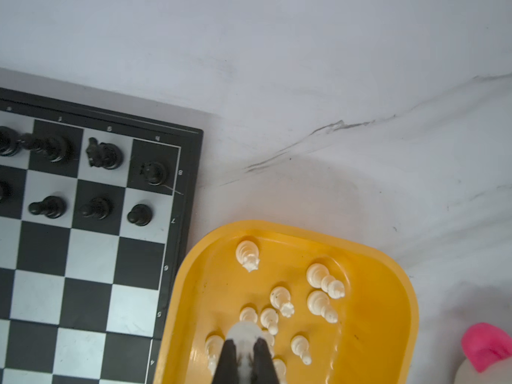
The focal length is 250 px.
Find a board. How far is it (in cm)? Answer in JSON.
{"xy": [32, 300], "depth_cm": 19.0}
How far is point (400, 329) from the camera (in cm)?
17.4
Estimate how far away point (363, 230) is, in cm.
22.9
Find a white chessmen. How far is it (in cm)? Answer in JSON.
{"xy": [317, 301], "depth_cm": 21.6}
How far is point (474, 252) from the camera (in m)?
0.238
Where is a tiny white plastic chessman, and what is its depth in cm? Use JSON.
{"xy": [280, 296], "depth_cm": 21.2}
